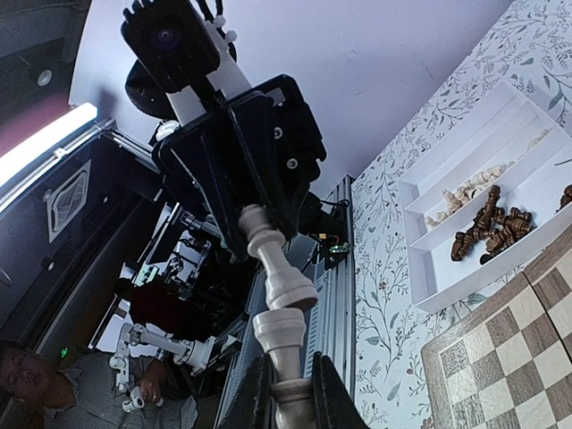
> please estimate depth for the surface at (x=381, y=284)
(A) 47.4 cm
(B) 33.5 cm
A
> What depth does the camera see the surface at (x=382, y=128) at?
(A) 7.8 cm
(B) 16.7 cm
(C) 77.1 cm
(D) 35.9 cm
C
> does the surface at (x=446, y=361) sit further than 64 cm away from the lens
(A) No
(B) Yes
A
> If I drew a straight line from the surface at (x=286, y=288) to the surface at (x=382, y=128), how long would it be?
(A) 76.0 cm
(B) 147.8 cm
A
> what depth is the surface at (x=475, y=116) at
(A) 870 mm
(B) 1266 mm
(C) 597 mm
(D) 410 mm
D
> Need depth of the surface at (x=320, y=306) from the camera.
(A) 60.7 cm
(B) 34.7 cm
A
